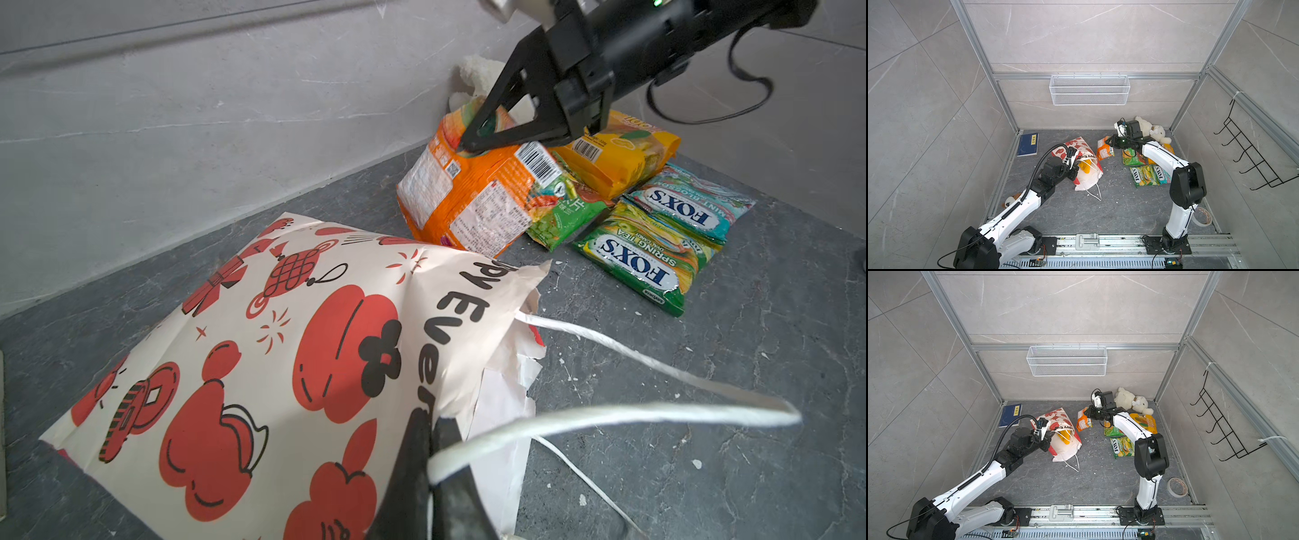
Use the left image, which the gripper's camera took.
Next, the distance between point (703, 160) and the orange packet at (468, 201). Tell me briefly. 62.0 centimetres
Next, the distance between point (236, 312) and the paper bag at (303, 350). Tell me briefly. 6.6 centimetres
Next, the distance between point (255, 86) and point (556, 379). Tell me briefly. 50.2 centimetres
